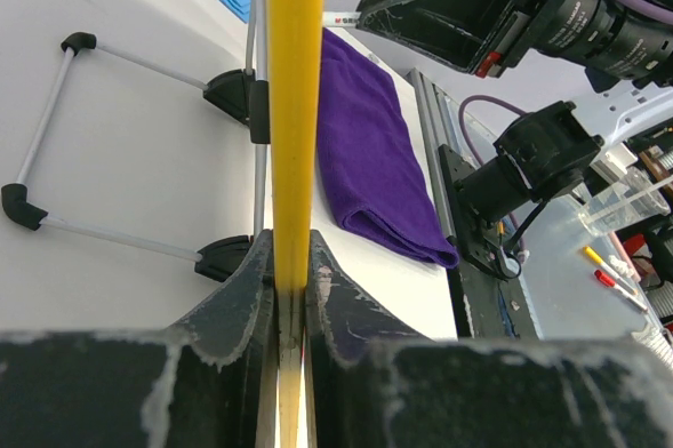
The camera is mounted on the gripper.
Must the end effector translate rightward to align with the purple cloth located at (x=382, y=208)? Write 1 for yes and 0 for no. 1
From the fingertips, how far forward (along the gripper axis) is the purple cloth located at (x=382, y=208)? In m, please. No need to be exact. 0.17 metres
